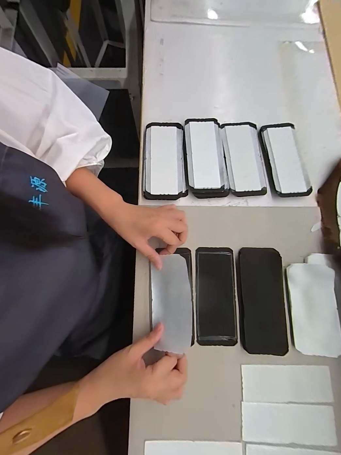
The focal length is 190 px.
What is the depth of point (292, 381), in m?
0.30
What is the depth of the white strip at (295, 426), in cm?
29.0
